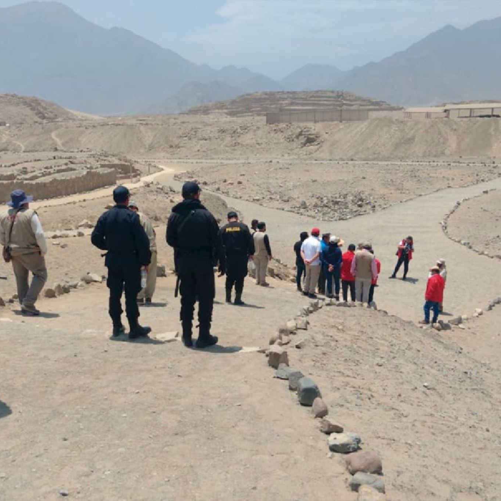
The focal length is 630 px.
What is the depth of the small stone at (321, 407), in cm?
554.7
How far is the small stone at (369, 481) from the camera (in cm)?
435.5
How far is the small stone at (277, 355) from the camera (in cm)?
682.8
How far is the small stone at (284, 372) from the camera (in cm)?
650.0
